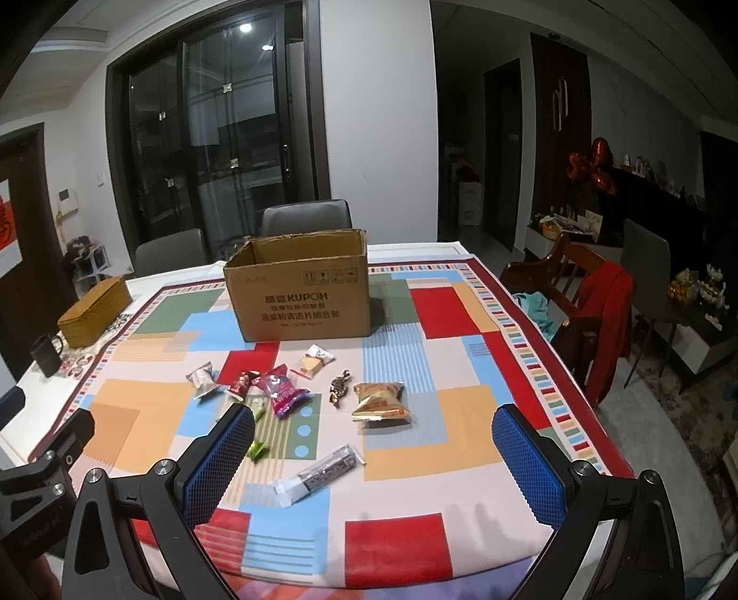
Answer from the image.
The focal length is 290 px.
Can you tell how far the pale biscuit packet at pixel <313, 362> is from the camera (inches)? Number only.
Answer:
17.0
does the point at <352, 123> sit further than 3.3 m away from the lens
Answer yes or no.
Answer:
no
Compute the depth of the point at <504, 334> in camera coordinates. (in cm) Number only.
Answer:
47.1
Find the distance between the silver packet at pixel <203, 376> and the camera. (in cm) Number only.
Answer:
38.5
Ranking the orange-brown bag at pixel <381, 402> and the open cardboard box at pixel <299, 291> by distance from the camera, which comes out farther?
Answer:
open cardboard box
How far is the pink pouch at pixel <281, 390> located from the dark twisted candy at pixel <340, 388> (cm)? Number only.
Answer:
7.9
